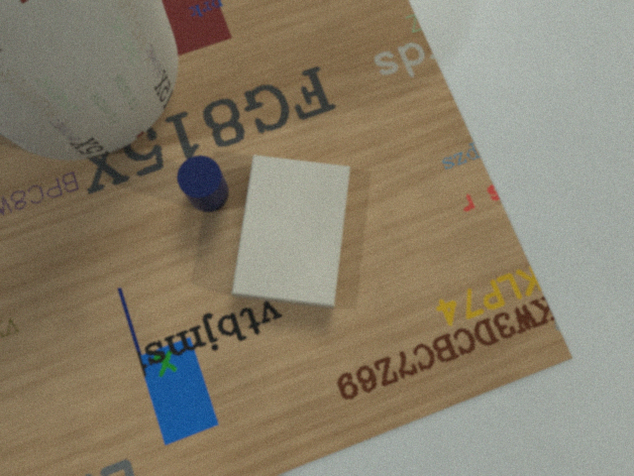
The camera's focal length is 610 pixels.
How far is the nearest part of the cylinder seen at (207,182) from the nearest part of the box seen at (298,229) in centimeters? 1 centimetre
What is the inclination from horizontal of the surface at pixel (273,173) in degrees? 0 deg
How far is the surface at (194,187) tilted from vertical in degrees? 90 deg
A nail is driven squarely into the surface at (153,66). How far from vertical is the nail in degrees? 88 deg
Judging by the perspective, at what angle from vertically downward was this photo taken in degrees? 13 deg
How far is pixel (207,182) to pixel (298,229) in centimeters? 5 centimetres
